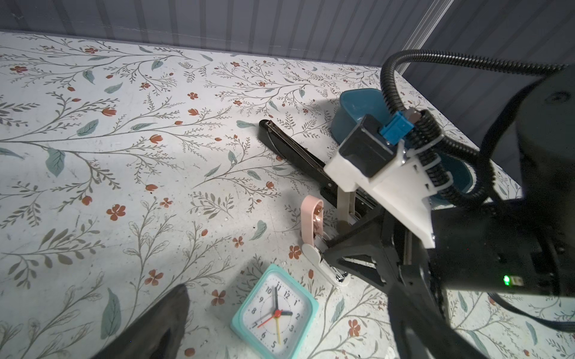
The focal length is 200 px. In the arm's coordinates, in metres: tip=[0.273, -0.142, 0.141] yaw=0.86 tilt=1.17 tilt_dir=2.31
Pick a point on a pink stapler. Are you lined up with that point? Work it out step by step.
Pink stapler: pixel (314, 237)
Going straight down, the gripper lands at: (253, 324)
Offset right in the picture: about 0.065 m
Offset up in the picture: about 0.080 m
Picture right, in the arm's axes = (cos(yaw), sin(yaw)) = (cos(0.86), sin(0.86)) = (0.652, 0.758)
Picture up, in the arm's axes = (-sin(yaw), cos(yaw)) = (-0.758, 0.652)
Move = offset right * picture right + offset up * picture up = 0.065 * (0.652, 0.758) + 0.080 * (-0.758, 0.652) = (-0.018, 0.101) m
New position = tip + move = (0.273, -0.142) + (-0.018, 0.101) = (0.255, -0.041) m
Distance to move = sqrt((-0.018)^2 + 0.101^2) = 0.103 m
Lined up (within 0.02 m)? 0.103 >= 0.02, so no
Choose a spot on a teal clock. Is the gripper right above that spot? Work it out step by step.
Teal clock: pixel (272, 319)
Going straight down, the gripper lands at: (253, 324)
Offset right in the picture: about 0.018 m
Offset up in the picture: about 0.004 m
Picture right, in the arm's axes = (cos(yaw), sin(yaw)) = (cos(0.86), sin(0.86)) = (0.652, 0.758)
Picture up, in the arm's axes = (-sin(yaw), cos(yaw)) = (-0.758, 0.652)
Move = offset right * picture right + offset up * picture up = 0.018 * (0.652, 0.758) + 0.004 * (-0.758, 0.652) = (0.009, 0.016) m
New position = tip + move = (0.273, -0.142) + (0.009, 0.016) = (0.282, -0.126) m
Distance to move = sqrt(0.009^2 + 0.016^2) = 0.018 m
Lined up (within 0.02 m)? 0.018 < 0.02, so yes
